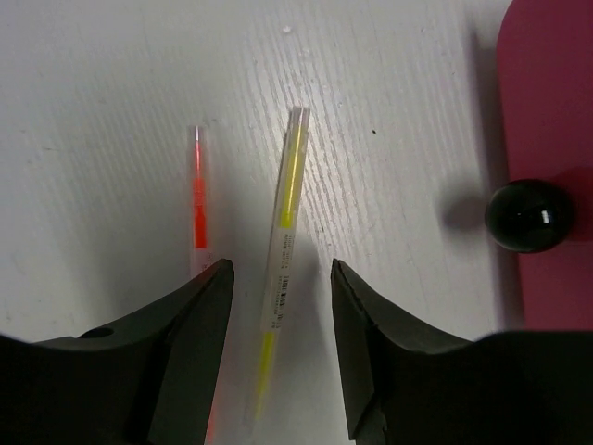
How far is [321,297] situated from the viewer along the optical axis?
17.4cm

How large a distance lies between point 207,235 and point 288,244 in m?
0.037

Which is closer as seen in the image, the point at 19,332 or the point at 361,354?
the point at 361,354

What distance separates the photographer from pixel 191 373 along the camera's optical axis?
9.2cm

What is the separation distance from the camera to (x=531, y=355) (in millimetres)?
33

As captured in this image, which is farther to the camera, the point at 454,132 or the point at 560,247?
the point at 454,132

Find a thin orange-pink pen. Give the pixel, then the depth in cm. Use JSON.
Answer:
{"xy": [199, 199], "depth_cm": 16.2}

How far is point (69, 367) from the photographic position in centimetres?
4.6

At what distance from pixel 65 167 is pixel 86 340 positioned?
0.115 m

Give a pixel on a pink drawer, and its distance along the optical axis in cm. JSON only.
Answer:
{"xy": [547, 111], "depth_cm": 14.3}

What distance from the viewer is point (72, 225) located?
0.157 m

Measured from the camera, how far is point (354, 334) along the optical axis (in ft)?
0.310

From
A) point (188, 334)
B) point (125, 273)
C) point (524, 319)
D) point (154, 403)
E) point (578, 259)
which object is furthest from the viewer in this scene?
point (524, 319)

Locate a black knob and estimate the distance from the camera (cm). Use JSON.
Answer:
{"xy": [528, 215], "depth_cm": 13.8}

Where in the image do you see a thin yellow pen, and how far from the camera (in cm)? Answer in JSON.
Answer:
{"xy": [283, 233], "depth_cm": 16.8}

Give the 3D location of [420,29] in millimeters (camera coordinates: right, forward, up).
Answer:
(57, 165, 91)

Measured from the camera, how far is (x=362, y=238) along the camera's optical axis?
17.3cm

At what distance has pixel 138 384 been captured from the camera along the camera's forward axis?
61mm

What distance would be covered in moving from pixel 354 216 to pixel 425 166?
0.138 ft

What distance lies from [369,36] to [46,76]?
5.48 inches

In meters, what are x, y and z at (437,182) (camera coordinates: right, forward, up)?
(0.068, 0.175, 0.022)
